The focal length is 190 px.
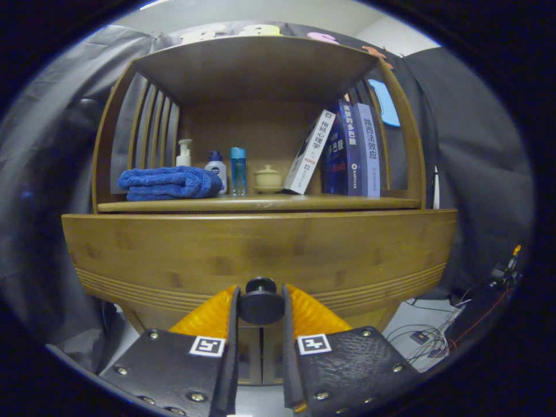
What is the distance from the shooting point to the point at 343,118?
15.29 inches

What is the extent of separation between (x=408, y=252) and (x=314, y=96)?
23.37 inches

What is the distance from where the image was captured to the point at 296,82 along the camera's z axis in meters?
0.43

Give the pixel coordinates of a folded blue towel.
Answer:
(171,183)

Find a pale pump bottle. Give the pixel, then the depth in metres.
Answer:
(185, 153), 0.482 metres

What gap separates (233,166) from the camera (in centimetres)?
49.0

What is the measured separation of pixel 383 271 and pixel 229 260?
17.3 cm

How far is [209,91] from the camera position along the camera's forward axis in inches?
17.66

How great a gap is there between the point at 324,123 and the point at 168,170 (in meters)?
0.37

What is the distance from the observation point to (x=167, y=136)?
0.47 metres

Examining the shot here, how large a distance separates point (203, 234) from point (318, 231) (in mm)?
104

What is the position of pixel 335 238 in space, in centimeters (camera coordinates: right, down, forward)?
(5.5, 3.3, 17.3)

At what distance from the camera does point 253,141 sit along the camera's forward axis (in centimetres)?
57.4

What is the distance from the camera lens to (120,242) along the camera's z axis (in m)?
0.15

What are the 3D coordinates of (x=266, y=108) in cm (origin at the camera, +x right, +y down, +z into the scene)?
(-3.0, -39.0, 56.1)

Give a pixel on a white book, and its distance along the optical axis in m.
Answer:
(309, 152), 0.420 m

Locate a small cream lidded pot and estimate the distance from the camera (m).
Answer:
(267, 178), 0.477 m

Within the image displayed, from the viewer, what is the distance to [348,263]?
17.8cm

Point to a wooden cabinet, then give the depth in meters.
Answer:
(119, 249), 0.146 meters

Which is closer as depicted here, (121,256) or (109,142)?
(121,256)

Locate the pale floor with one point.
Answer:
(408,322)

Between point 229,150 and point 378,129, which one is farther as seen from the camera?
point 229,150

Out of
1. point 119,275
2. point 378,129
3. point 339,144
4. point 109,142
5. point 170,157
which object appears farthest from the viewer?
point 170,157
